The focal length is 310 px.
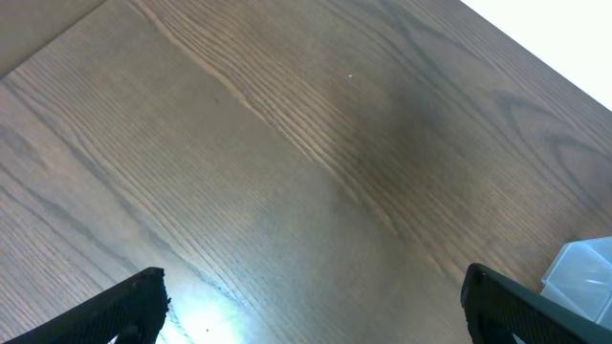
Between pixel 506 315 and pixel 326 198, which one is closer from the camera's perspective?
pixel 506 315

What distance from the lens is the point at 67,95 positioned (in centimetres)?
39.5

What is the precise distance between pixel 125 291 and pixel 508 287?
0.096 meters

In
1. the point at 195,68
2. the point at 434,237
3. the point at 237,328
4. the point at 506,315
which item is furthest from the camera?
the point at 195,68

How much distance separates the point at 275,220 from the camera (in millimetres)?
378

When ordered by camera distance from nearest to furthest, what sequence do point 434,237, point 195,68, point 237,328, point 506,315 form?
point 506,315, point 237,328, point 434,237, point 195,68

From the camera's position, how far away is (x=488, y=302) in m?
0.084

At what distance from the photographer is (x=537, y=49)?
0.451 m

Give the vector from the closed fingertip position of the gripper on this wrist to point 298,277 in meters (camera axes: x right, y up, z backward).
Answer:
(-0.010, -0.089, -0.269)

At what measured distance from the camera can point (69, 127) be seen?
38.6cm

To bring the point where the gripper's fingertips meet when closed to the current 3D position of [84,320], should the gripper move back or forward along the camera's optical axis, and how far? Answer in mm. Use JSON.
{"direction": "back", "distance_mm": 31}

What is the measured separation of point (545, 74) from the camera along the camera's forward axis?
0.453 m

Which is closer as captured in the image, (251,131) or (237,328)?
(237,328)

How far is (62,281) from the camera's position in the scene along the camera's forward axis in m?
0.345

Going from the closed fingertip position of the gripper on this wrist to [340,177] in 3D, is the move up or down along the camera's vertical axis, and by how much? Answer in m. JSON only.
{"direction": "up", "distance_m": 0.028}

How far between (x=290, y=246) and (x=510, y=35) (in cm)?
44.9

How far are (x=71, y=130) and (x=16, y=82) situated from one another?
0.100 m

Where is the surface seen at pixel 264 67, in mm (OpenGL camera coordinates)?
(-60, 145, -426)

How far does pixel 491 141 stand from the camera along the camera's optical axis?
422mm

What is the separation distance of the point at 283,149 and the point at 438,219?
0.216 m

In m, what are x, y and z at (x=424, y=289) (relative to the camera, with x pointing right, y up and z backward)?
(0.140, -0.140, -0.371)

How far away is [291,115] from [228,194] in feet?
0.430

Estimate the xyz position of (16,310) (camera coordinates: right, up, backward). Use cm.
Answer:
(-31.8, -15.0, -33.6)

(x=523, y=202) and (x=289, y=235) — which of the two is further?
(x=523, y=202)

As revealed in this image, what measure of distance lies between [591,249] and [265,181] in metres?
0.420

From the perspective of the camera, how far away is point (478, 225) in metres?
0.394

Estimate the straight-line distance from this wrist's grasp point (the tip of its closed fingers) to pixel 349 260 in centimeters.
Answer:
29.1
